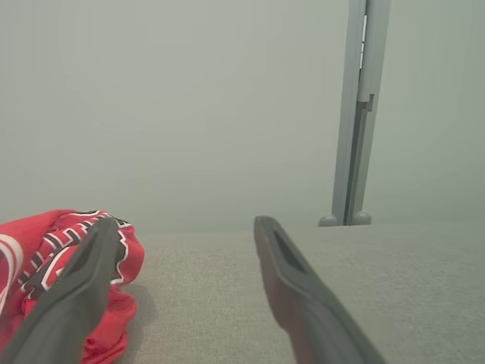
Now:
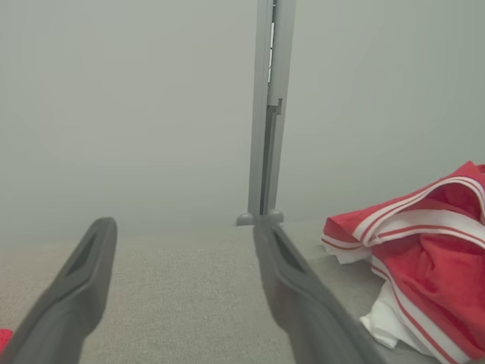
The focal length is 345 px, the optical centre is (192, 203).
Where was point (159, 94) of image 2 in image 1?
[244, 93]
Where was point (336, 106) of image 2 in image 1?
[435, 101]
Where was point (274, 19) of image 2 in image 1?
[367, 12]
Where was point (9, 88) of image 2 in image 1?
[104, 91]
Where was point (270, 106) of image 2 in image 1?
[360, 103]
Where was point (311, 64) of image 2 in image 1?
[408, 56]
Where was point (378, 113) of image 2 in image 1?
[484, 109]
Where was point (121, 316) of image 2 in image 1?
[220, 306]
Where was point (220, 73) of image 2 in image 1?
[307, 70]
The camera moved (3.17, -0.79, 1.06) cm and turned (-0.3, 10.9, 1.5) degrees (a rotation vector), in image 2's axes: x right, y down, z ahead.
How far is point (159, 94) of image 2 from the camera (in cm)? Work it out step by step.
In image 1: (244, 93)
Lens distortion: small
Corrected for the turn = (244, 93) rotated by (0.3, -10.9, -1.5) degrees = (175, 92)
Parallax in x = 175 - 159 = 16 px
Pixels from centre = 175 - 192 = -17 px
Depth = (focal length * move right - pixels from centre * move ahead) / parallax = (345 * 3.17 - (-17) * 1.06) / 16 = (1093.65 - (-18.02)) / 16 = 1111.67 / 16 = 69.5 cm
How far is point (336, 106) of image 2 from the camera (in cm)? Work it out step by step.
In image 1: (435, 101)
Lens distortion: too large to triangulate
Estimated depth: about 73.5 cm
